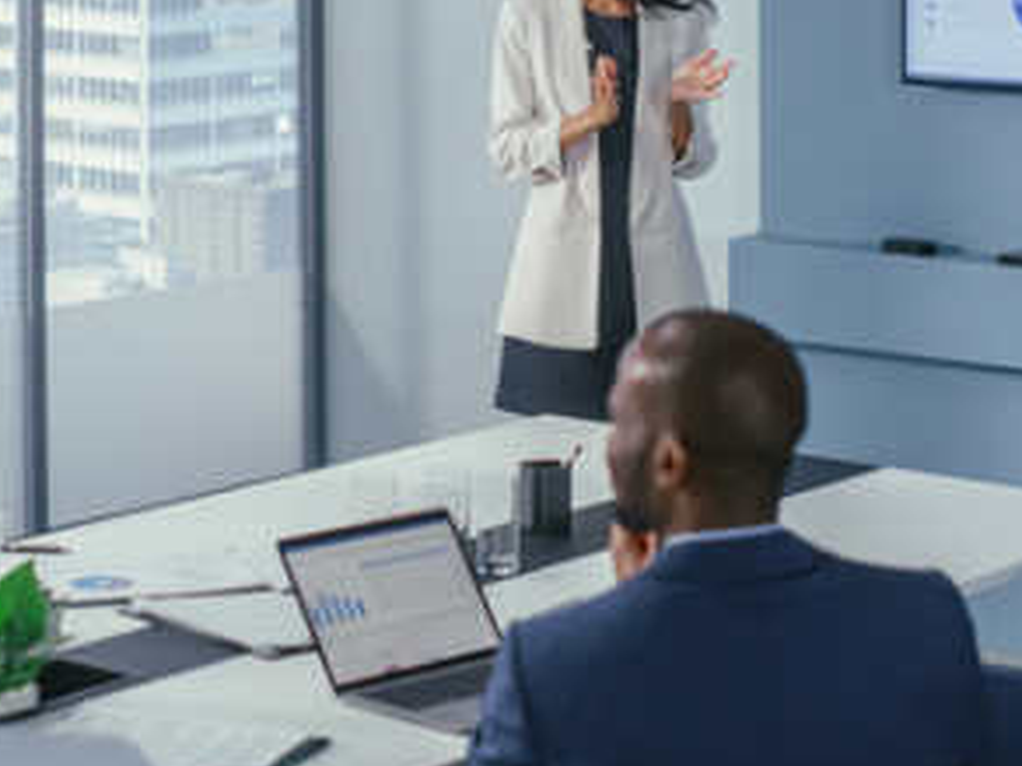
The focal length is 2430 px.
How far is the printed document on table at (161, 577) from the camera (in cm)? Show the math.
Endpoints: (40, 581), (257, 572)
Actual size ≈ 30.1 cm
Size in the image = √((257 - 40)² + (581 - 572)²) = 217 px
Distance = focal length × actual size / size in the image = 2430 × 30.1 / 217 = 337.1 cm
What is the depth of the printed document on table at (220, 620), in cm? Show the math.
Endpoints: (129, 610), (297, 600)
Actual size ≈ 22.0 cm
Size in the image = √((297 - 129)² + (610 - 600)²) = 168 px
Distance = focal length × actual size / size in the image = 2430 × 22.0 / 168 = 318.2 cm
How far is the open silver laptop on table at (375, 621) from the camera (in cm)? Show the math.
Endpoints: (380, 518), (465, 735)
Actual size ≈ 28.2 cm
Size in the image = √((465 - 380)² + (735 - 518)²) = 233 px
Distance = focal length × actual size / size in the image = 2430 × 28.2 / 233 = 294.1 cm
